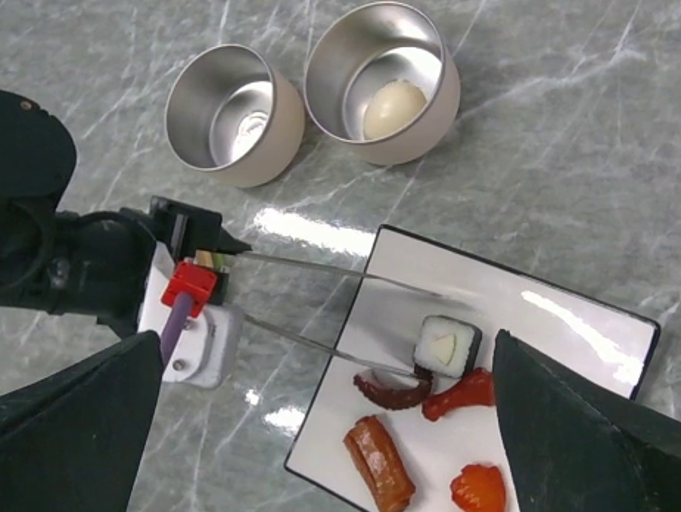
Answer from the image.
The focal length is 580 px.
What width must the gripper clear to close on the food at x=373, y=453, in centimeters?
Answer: 3.3
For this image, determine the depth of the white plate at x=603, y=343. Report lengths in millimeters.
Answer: 393
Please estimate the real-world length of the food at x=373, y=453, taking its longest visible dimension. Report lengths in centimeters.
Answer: 7.3
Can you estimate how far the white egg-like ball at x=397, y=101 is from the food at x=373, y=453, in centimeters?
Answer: 27.3
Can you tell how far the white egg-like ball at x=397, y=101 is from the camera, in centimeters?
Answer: 45.5
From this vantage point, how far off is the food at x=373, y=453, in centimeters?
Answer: 44.1
